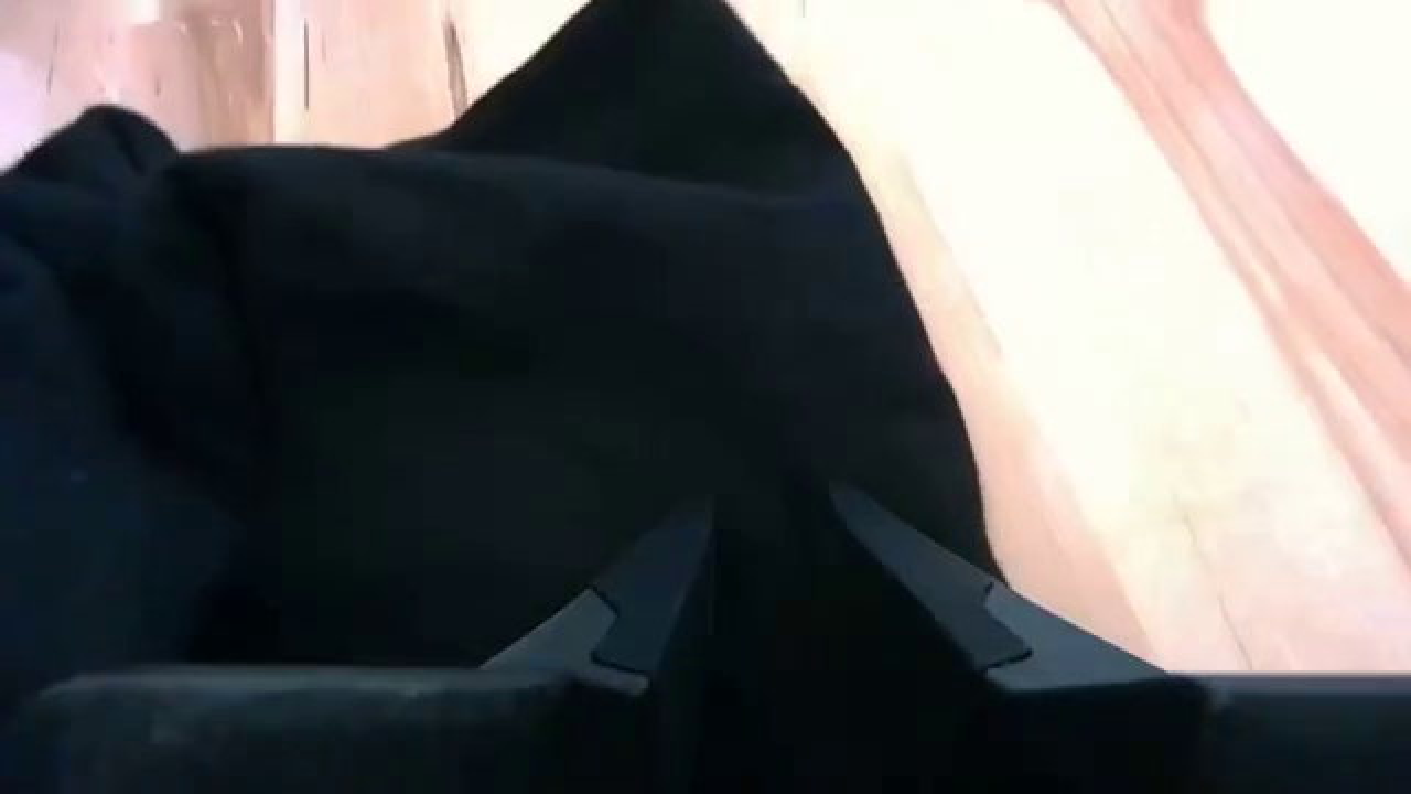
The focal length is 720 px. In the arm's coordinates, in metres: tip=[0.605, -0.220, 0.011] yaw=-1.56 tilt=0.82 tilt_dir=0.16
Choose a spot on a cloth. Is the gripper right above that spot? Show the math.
Cloth: pixel (770, 530)
Where the gripper would land: (778, 530)
Error right in the image ≈ -0.001 m
Error up in the image ≈ 0.001 m
Image right, in the arm's axes = (cos(yaw), sin(yaw)) = (cos(-1.56), sin(-1.56)) = (0.011, -1.000)
Image up, in the arm's axes = (-sin(yaw), cos(yaw)) = (1.000, 0.011)
Move = error right × image right + error up × image up = -0.001 × (0.011, -1.000) + 0.001 × (1.000, 0.011) = (0.001, 0.001) m
Target = tip + move = (0.605, -0.220) + (0.001, 0.001) = (0.606, -0.219) m
Length of the move = √(0.001² + 0.001²) = 0.001 m
Lined up (within 0.02 m)? 0.001 < 0.02, so yes
